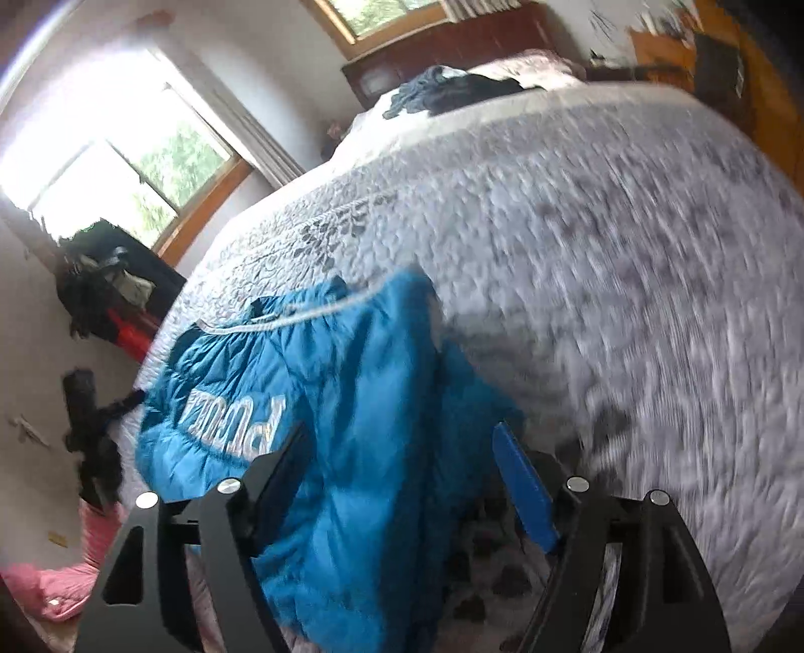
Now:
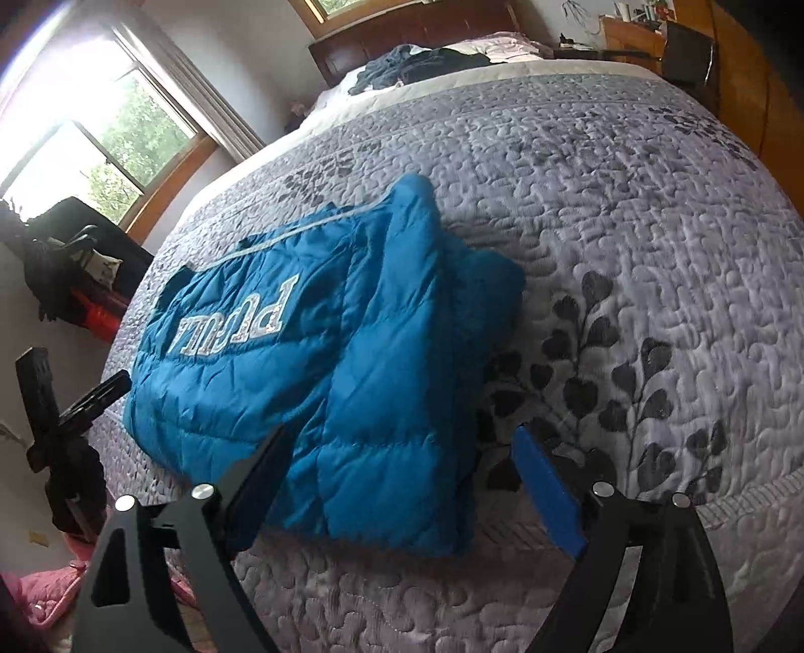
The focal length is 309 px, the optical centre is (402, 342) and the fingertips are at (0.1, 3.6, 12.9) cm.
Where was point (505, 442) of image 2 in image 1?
[476, 583]
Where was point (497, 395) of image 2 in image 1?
[477, 539]
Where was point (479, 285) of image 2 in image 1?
[464, 431]
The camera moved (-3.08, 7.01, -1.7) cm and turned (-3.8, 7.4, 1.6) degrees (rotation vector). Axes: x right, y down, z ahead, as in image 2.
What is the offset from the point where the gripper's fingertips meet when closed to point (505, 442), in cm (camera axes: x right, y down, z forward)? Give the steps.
Match in image 1: (476, 583)
Lens distortion: too large to triangulate
Depth by eye ~ 16.3 cm
Right of the camera ~ 5.9 cm
Down from the camera ~ 5.7 cm
Offset = (right, down, depth) - fingertips = (5.9, 5.7, 16.3) - (0.1, 3.6, 12.9) = (5.8, 2.1, 3.4) cm
Between the fingers? no
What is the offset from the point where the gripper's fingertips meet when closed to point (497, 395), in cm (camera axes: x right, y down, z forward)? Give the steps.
Match in image 1: (477, 539)
Lens distortion: too large to triangulate
Depth by eye ~ 17.7 cm
Right of the camera ~ 5.7 cm
Down from the camera ~ 3.1 cm
Offset = (right, down, depth) - fingertips = (5.7, 3.1, 17.7) - (0.1, 3.6, 12.9) = (5.6, -0.5, 4.8) cm
Between the fingers? no
